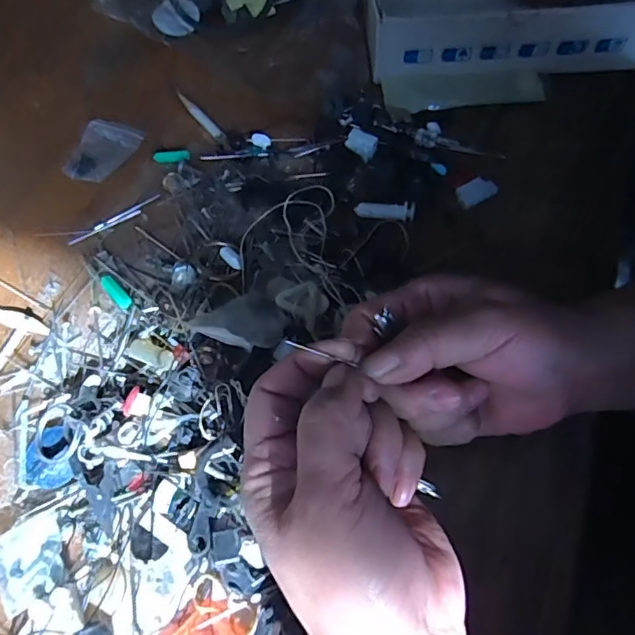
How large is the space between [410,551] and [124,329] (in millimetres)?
200

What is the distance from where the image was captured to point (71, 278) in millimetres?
332

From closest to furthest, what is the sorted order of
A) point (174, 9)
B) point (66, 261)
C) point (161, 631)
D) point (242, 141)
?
1. point (161, 631)
2. point (66, 261)
3. point (242, 141)
4. point (174, 9)

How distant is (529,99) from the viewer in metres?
0.394

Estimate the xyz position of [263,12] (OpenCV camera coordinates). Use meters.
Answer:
(-0.045, -0.254, 0.430)

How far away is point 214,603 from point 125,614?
41 mm

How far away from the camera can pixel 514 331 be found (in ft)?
0.739

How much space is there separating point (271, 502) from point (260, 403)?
0.126ft

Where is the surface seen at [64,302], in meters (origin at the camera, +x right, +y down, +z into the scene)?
(-0.152, -0.010, 0.326)

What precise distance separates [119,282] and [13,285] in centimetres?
6.7

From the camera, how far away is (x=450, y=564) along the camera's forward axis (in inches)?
8.23

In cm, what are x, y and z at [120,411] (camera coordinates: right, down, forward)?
(-10.2, 4.7, 28.8)

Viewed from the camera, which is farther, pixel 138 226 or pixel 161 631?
pixel 138 226

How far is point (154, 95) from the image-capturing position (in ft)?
1.291

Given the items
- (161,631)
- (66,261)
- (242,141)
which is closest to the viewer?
(161,631)

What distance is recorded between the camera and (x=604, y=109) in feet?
1.295

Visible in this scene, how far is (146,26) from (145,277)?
0.669ft

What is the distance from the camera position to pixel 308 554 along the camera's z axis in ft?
0.606

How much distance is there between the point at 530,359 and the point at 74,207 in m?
0.294

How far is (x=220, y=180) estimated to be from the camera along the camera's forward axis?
0.362 meters

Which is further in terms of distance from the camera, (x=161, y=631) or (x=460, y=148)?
(x=460, y=148)

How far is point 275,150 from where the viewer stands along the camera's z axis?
1.237ft

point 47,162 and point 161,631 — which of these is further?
point 47,162
